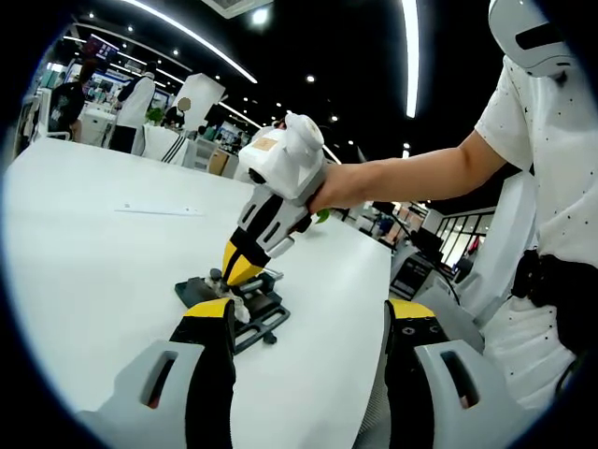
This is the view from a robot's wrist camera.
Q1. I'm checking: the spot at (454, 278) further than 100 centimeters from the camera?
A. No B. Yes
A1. B

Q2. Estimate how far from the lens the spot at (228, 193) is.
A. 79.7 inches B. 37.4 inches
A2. B

